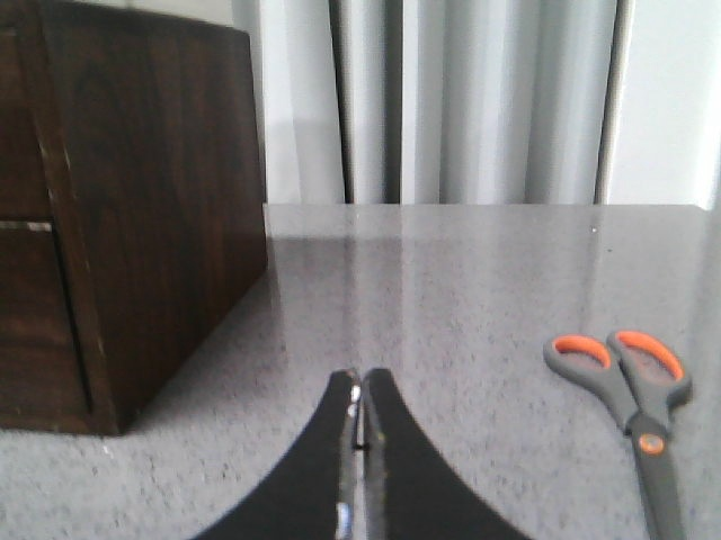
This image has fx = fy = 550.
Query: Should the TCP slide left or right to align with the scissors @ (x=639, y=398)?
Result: right
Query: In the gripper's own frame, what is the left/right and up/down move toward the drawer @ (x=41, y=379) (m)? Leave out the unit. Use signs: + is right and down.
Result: [-0.163, 0.086]
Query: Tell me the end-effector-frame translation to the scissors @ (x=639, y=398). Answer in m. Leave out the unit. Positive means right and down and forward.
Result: [0.149, 0.105, 0.153]
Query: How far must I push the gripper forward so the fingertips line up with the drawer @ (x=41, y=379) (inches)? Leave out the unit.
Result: 5.8
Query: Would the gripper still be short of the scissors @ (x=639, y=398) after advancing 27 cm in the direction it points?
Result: no
